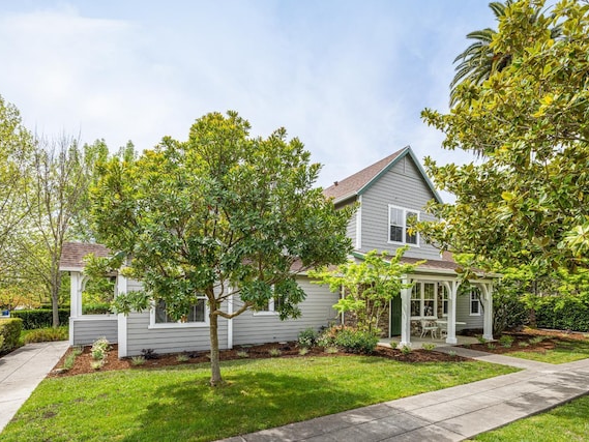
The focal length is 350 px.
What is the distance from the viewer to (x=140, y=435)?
463cm

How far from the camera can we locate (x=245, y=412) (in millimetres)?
5425

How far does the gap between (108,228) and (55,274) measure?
1232 centimetres

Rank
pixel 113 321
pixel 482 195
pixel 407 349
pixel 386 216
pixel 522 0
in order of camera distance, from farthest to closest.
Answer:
pixel 386 216 > pixel 113 321 > pixel 407 349 > pixel 482 195 > pixel 522 0

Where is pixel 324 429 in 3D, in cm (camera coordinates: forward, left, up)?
(491, -42, -294)

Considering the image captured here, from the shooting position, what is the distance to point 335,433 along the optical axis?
4.78 meters

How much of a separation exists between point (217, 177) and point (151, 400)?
159 inches

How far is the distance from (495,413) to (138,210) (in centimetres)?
662

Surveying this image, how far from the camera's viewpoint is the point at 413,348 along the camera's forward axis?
11136 mm

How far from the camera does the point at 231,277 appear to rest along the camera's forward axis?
6.20m

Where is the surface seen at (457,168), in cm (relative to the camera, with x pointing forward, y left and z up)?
(600, -278, 90)

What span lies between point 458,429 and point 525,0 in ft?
18.3

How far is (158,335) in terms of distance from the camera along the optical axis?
10.0 m

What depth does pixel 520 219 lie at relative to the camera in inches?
145

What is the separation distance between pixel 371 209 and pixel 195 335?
843cm

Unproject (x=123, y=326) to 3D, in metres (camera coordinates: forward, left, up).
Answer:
(9.52, 4.72, -2.92)

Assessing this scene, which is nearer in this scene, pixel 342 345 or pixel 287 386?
pixel 287 386

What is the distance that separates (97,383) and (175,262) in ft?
11.3

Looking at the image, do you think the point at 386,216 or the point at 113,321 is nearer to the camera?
the point at 113,321

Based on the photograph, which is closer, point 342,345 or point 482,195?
point 482,195

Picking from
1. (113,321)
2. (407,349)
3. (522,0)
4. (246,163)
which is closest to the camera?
(522,0)

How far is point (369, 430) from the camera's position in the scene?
16.0 feet

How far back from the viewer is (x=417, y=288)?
14.7m
